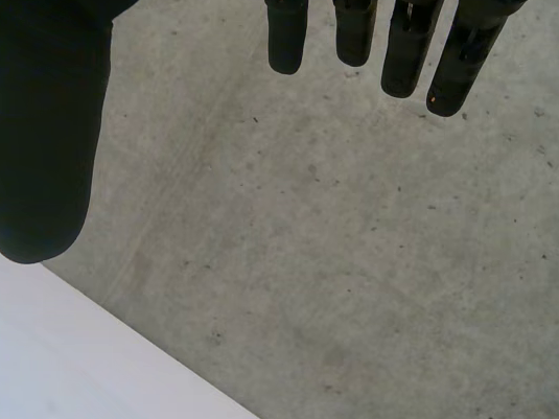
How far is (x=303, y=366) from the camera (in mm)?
683

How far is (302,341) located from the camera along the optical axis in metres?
0.683

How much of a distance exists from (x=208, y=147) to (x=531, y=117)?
1.705ft

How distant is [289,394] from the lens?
2.249ft

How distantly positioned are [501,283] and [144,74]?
0.691m

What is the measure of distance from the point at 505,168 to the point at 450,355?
1.000 feet

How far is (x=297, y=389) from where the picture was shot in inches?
26.92

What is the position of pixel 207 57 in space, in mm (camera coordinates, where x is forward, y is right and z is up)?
(715, -126, 265)

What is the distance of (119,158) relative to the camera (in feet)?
2.417

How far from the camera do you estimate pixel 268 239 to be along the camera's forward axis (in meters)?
0.695

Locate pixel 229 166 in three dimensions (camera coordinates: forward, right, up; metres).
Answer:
(0.706, -0.086, 0.074)

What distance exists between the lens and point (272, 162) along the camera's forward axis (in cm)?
69.5

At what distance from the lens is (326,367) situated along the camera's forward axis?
26.67 inches

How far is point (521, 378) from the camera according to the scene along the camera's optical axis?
633mm

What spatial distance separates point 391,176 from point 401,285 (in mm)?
177

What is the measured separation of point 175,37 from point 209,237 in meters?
0.361

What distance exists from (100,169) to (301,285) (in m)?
0.416

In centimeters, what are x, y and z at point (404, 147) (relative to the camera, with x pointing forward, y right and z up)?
(66.4, 20.1, 9.9)
